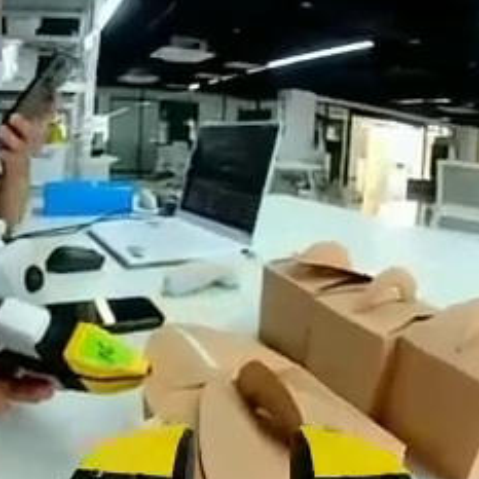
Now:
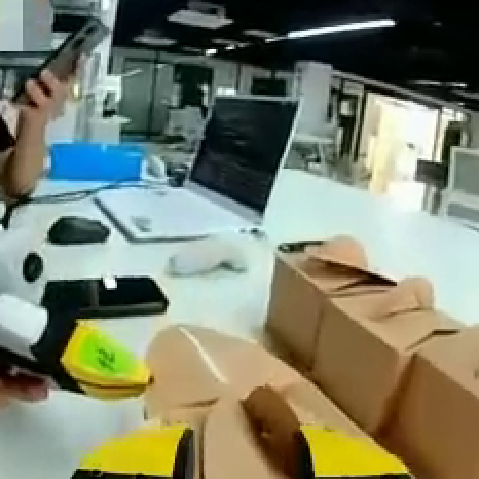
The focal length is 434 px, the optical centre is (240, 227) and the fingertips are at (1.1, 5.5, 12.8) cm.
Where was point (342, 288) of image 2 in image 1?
[327, 288]
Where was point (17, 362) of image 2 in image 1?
[23, 364]
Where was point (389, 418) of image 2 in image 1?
[381, 401]
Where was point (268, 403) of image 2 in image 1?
[261, 381]
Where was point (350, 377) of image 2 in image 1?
[341, 369]
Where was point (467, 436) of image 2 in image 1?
[456, 411]
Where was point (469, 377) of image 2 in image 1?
[452, 353]
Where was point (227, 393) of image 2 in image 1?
[220, 376]
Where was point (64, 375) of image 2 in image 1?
[67, 371]
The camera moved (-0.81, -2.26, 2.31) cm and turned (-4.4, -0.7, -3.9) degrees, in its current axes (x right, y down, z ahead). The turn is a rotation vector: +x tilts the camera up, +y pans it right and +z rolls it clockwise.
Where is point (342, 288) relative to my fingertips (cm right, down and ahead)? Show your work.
Same point in image 1: (327, 288)
Lens distortion: small
Without the rotation = (327, 288) rotated by (4.4, 0.7, 3.9) degrees = (329, 260)
Shift in y = 260 - 288 = -28 px
Pixels from centre = 260 - 227 = 33 px
Depth = (focal length * move down - pixels from centre * move ahead) / shift = (434 * (-2.26) - 33 * 2.31) / (-28) = (-980.84 - 76.23) / (-28) = -1057.07 / (-28) = 37.8 cm
Right of the camera ~ 9.1 cm
Down from the camera ~ 5.6 cm
Offset = (right, down, depth) - fingertips = (9.1, 5.6, 37.8) - (1.1, 5.5, 12.8) = (8.0, 0.1, 25.0) cm
Between the fingers? no
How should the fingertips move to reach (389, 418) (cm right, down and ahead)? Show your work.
Same point in image 1: (381, 401)
Lens distortion: too large to triangulate
Estimated depth ~ 29.1 cm
Right of the camera ~ 11.2 cm
Down from the camera ~ 14.5 cm
Offset = (right, down, depth) - fingertips = (11.2, 14.5, 29.1) - (1.1, 5.5, 12.8) = (10.1, 9.0, 16.3) cm
Between the fingers? no
